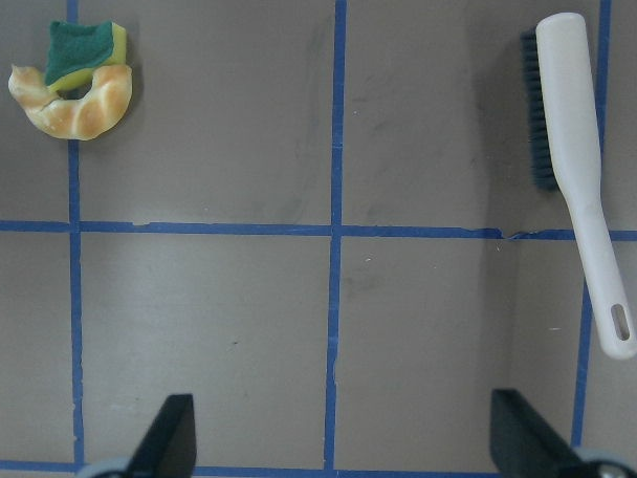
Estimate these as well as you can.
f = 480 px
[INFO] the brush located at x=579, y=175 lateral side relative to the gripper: Right
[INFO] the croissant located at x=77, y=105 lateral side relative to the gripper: Left
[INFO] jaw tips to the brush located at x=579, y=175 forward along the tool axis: 9.4 in
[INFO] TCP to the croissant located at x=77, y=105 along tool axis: 10.7 in
